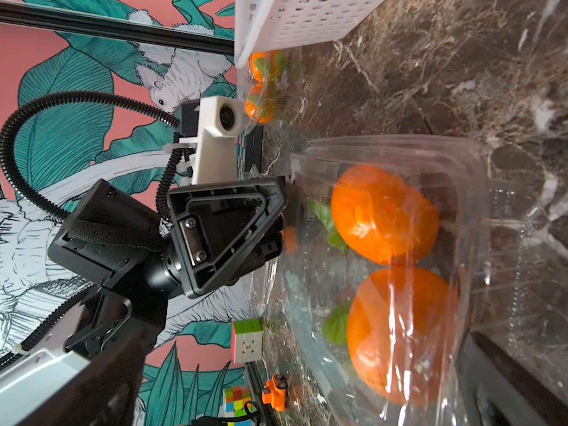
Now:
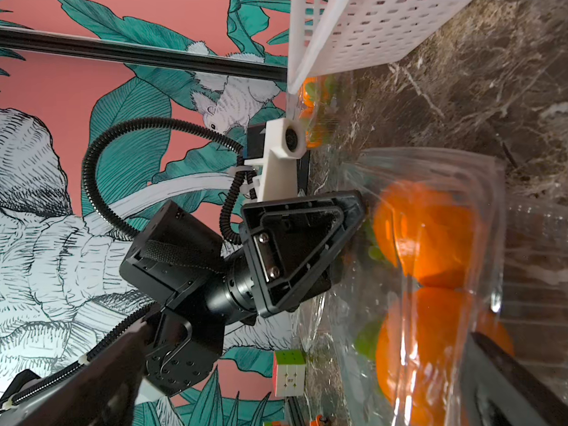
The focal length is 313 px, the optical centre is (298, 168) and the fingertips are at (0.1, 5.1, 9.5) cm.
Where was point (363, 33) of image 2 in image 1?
[304, 11]
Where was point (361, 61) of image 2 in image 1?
[305, 38]
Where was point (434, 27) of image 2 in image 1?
[370, 7]
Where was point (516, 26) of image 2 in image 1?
[436, 11]
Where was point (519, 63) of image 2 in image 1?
[438, 45]
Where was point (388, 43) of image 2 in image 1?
[329, 22]
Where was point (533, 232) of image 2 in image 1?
[445, 192]
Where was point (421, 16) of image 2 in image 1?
out of view
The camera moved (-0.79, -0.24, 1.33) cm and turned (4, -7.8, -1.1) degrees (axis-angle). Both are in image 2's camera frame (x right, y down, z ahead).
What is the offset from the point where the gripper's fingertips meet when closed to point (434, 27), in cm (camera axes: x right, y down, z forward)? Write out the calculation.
Same point in image 1: (370, 7)
Lens distortion: small
Corrected for the turn = (370, 7) rotated by (-4, 7.8, 1.1) degrees = (416, 30)
Disparity in x = 416 - 434 = -18 px
Pixels from centre = 416 - 298 = 118 px
Depth = (focal length * move right - pixels from centre * move ahead) / disparity = (313 * (-0.79) - 118 * 1.33) / (-18) = (-247.27 - 156.94) / (-18) = -404.21 / (-18) = 22.5 cm
Right of the camera: about 9.7 cm
Down from the camera: about -9.5 cm
From the fingertips = (right, down, depth) - fingertips = (9.7, -9.5, 22.5) - (0.1, 5.1, 9.5) = (9.6, -14.6, 13.0) cm
Between the fingers? no
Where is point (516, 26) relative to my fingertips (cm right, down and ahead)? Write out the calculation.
Same point in image 1: (436, 11)
Lens distortion: small
Corrected for the turn = (436, 11) rotated by (-4, 7.8, 1.1) degrees = (488, 30)
Disparity in x = 488 - 516 = -28 px
Pixels from centre = 488 - 298 = 190 px
Depth = (focal length * move right - pixels from centre * move ahead) / disparity = (313 * (-0.79) - 190 * 1.33) / (-28) = (-247.27 - 252.7) / (-28) = -499.97 / (-28) = 17.9 cm
Right of the camera: about 12.5 cm
Down from the camera: about -7.6 cm
From the fingertips = (right, down, depth) - fingertips = (12.5, -7.6, 17.9) - (0.1, 5.1, 9.5) = (12.4, -12.7, 8.4) cm
Between the fingers? no
